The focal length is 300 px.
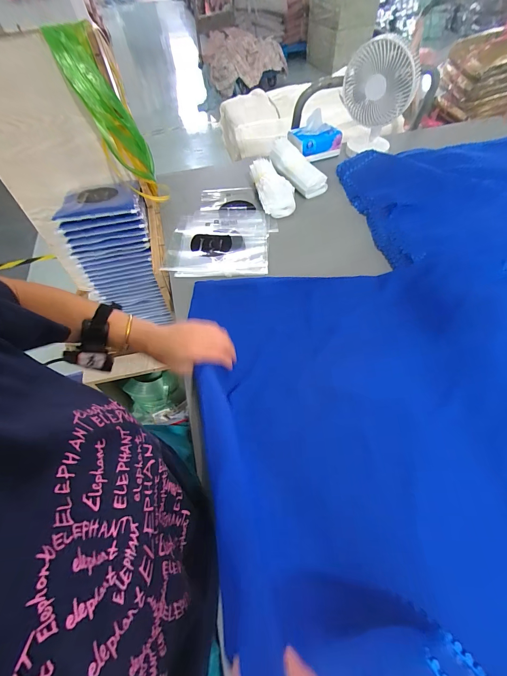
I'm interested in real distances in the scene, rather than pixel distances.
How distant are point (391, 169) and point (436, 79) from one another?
0.56 m

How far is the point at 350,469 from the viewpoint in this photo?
0.49m

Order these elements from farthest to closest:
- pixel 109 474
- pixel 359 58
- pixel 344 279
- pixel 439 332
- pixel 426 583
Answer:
pixel 359 58, pixel 344 279, pixel 439 332, pixel 426 583, pixel 109 474

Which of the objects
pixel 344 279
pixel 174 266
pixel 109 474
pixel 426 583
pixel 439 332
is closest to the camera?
pixel 109 474

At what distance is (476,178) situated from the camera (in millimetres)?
753

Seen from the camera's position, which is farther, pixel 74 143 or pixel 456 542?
pixel 74 143

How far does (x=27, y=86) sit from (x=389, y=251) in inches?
30.77

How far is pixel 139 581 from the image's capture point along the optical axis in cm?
21.9

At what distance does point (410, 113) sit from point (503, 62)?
39.5 cm

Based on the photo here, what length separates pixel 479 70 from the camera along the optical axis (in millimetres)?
1264

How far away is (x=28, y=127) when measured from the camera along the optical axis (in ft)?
2.06

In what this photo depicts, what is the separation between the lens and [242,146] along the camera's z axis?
112.0 centimetres

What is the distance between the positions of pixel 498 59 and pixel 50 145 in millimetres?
1676

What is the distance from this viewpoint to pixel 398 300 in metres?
0.56

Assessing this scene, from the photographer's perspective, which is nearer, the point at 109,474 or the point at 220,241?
the point at 109,474

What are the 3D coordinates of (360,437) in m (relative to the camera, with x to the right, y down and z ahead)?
(0.175, 0.163, 0.501)

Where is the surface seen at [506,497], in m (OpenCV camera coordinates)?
(0.343, 0.216, 0.414)

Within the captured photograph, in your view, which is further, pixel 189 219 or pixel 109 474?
pixel 189 219

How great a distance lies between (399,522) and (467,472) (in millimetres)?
123

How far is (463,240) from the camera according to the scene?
2.006 feet

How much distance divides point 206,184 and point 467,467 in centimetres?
86.3

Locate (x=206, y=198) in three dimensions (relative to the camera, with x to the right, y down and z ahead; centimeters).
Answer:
(-12.7, -37.9, 83.0)

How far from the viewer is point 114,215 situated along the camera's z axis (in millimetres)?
654
